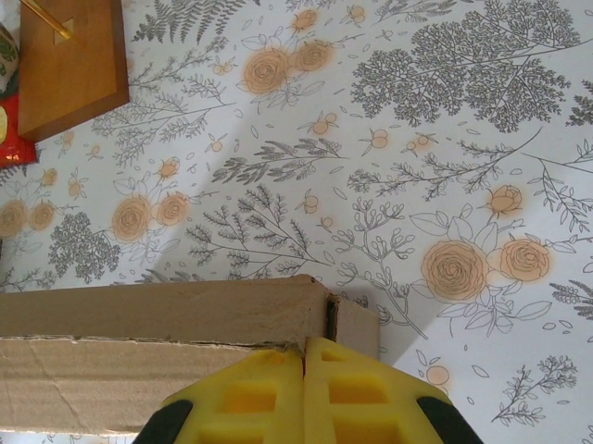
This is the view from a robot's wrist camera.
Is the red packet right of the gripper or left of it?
left
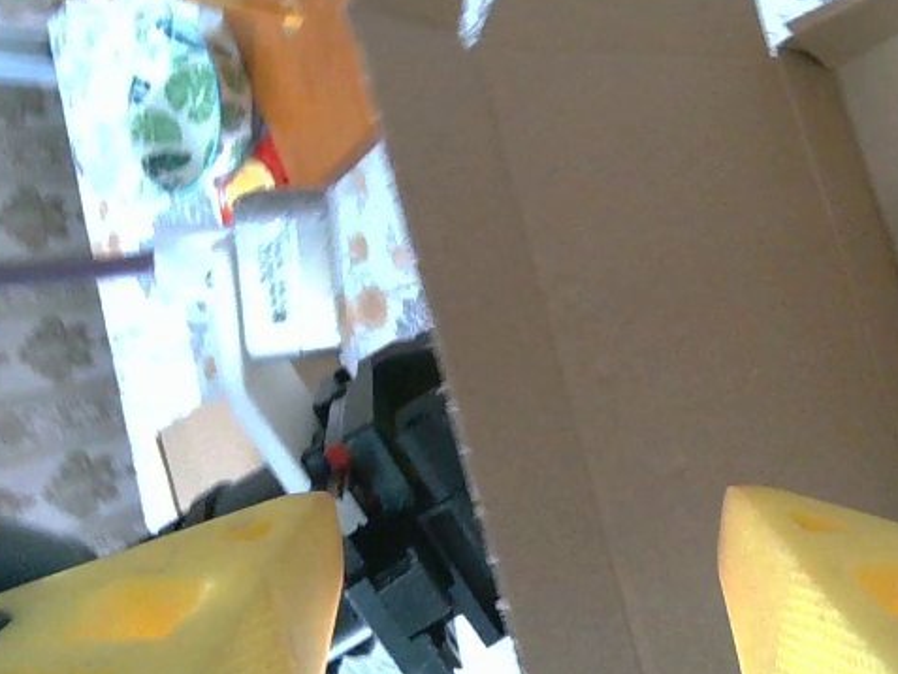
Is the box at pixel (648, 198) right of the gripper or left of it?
right
